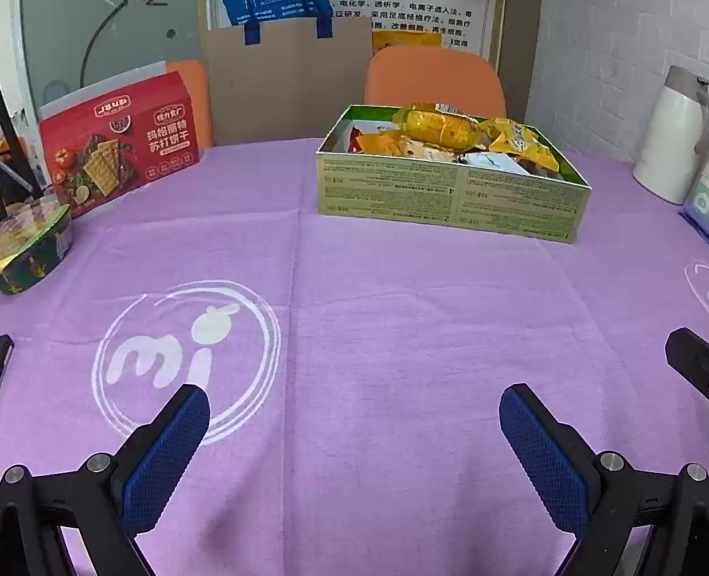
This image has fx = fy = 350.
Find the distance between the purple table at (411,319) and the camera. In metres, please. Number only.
0.255
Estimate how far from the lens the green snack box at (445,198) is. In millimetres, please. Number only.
328
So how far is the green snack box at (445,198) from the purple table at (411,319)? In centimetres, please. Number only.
13.9
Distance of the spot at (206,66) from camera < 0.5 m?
no
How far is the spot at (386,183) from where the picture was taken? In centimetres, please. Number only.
32.7
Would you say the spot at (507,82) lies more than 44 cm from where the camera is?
yes
